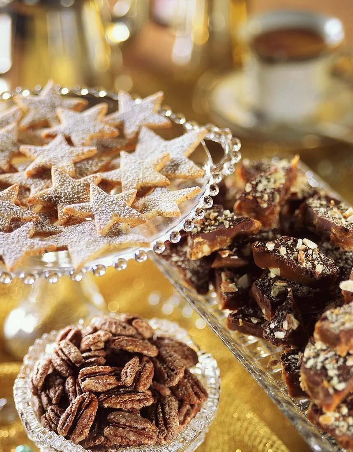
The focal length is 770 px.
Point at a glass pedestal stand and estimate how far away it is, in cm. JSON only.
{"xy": [49, 310], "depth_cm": 56.7}
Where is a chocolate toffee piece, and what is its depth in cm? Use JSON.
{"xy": [296, 261], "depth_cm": 41.7}
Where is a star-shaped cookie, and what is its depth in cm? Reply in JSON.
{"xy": [95, 242], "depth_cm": 39.8}
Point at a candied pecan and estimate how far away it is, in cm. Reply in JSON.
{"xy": [125, 399], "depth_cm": 41.3}
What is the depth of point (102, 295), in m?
0.572
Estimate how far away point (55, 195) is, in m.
0.428
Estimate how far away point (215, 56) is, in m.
0.776
